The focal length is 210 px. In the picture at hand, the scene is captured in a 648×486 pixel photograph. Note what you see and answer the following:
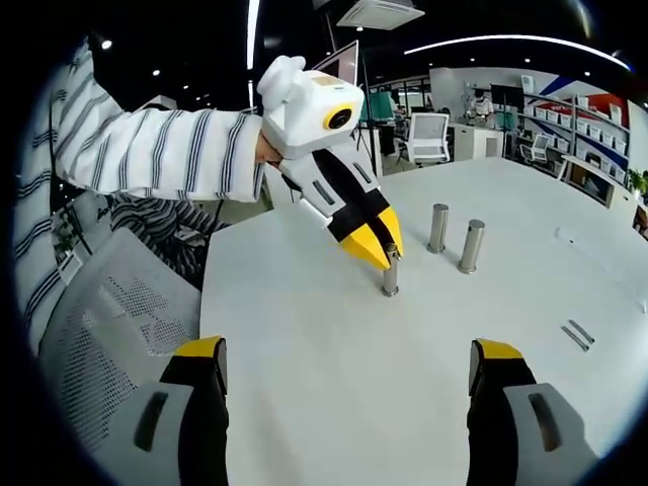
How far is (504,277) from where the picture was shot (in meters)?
0.205

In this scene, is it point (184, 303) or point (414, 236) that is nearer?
point (184, 303)

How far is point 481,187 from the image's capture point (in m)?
0.437

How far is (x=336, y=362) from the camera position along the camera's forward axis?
0.167 m

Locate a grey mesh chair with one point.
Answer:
[112, 335]

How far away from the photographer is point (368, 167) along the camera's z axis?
0.200 meters

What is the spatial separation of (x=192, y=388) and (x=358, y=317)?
0.558 feet

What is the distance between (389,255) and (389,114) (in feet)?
5.525

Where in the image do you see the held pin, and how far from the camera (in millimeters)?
(390,276), 207 millimeters

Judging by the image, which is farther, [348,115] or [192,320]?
[192,320]

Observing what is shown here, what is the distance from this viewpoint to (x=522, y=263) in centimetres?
21.5

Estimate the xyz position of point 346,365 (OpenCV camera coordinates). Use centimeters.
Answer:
(0.7, 10.0, 16.4)

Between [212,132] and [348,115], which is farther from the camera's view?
[212,132]

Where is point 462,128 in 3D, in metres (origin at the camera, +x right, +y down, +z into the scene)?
(1.876, -1.816, 2.492)

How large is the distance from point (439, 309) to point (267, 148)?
0.230 m

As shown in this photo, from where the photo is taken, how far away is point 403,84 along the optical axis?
14.327 feet

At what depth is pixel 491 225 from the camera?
301 millimetres

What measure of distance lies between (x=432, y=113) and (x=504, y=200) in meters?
1.843

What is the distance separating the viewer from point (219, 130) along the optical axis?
6.86 inches
